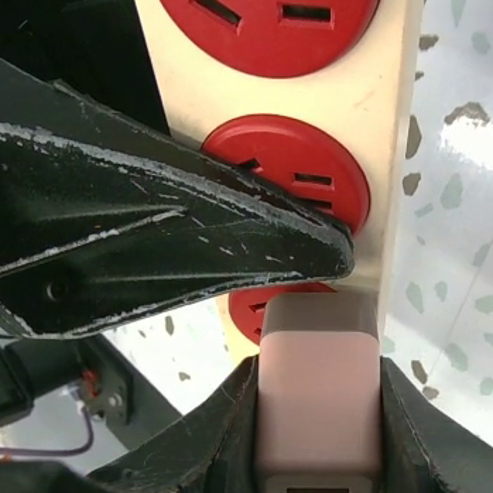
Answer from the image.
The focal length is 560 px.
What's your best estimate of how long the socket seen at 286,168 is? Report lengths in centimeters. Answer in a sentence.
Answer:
The object referred to as the socket seen at 286,168 is roughly 3.0 centimeters long.
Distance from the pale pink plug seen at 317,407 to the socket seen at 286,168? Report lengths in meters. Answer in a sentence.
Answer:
The actual distance between the socket seen at 286,168 and the pale pink plug seen at 317,407 is close to 0.049 meters.
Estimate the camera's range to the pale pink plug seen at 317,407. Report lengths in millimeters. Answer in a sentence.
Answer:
In camera coordinates, the pale pink plug seen at 317,407 has a depth of 116 millimeters.
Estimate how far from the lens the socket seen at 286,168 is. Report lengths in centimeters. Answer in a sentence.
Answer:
Measured from the camera, the socket seen at 286,168 is 10.6 centimeters away.
